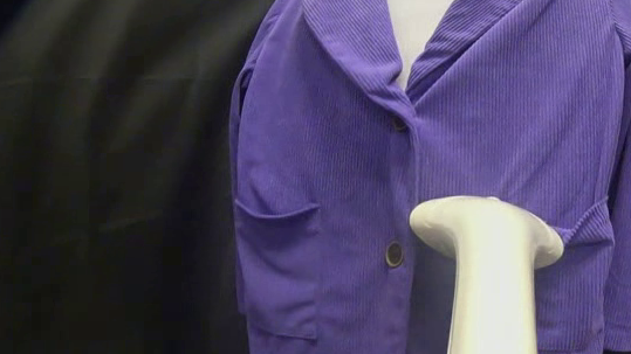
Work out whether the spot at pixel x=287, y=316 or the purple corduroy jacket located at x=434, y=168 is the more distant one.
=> The spot at pixel x=287, y=316
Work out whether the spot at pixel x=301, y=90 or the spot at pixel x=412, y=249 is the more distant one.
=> The spot at pixel x=301, y=90
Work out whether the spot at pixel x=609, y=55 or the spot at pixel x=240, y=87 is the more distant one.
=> The spot at pixel x=240, y=87
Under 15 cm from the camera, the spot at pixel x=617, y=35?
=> No
